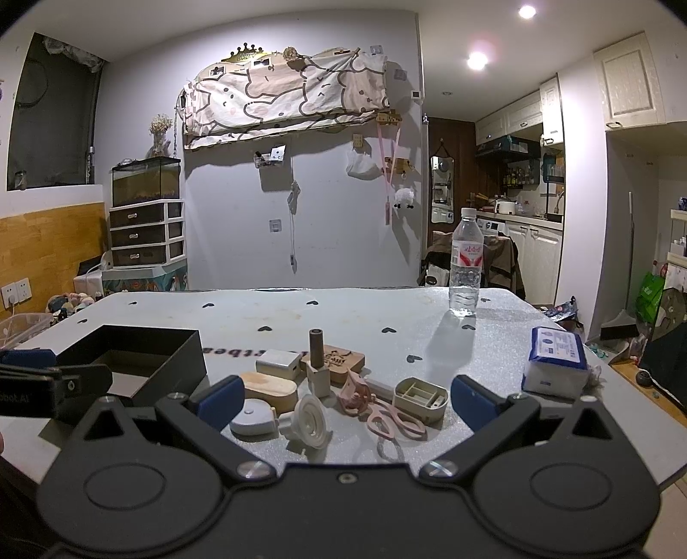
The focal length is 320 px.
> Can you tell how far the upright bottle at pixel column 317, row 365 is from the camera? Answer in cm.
I'd estimate 37.7 cm.
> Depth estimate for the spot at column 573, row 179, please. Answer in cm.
Approximately 153.0 cm.
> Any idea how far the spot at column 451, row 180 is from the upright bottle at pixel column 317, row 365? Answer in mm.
Looks like 3471 mm.
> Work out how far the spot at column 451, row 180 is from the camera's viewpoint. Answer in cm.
About 331.8 cm.
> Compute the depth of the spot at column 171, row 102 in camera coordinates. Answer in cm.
Approximately 117.7 cm.
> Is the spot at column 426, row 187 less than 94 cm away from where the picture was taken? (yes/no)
no
